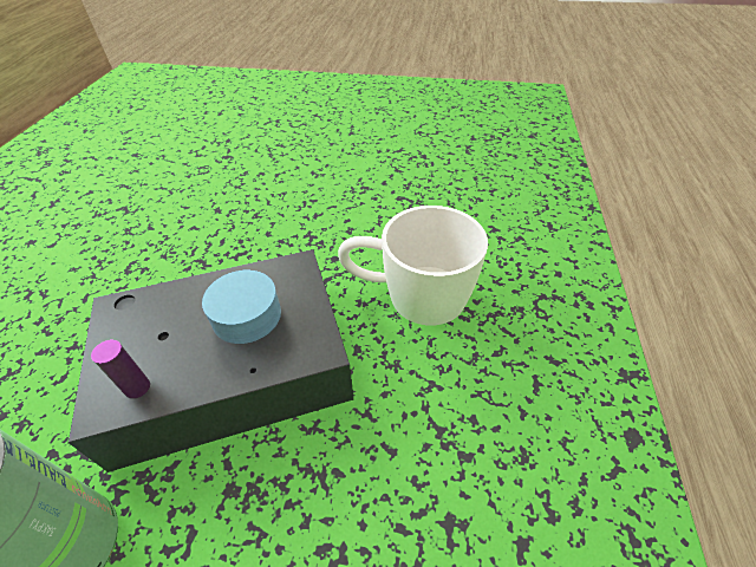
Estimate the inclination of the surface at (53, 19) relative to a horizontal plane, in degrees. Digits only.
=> 90
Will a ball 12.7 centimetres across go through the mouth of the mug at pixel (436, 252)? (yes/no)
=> no
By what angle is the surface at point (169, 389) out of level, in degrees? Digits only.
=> 0
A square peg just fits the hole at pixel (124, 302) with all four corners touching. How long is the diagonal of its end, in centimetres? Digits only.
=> 1.6
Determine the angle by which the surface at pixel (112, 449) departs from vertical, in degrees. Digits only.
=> 0
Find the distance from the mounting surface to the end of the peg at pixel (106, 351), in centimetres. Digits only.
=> 4.4
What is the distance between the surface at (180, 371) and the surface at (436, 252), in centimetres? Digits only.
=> 24.7
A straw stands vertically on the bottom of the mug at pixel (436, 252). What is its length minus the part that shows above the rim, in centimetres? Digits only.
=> 6.8
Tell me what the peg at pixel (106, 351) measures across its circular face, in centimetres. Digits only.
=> 1.7
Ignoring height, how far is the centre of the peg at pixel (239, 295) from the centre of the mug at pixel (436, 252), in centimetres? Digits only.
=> 16.2
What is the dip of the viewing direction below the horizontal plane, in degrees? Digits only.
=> 47
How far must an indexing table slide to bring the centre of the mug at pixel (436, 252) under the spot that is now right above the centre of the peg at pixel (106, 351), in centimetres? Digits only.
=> 24.5
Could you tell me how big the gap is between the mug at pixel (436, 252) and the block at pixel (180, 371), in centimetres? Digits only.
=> 2.1
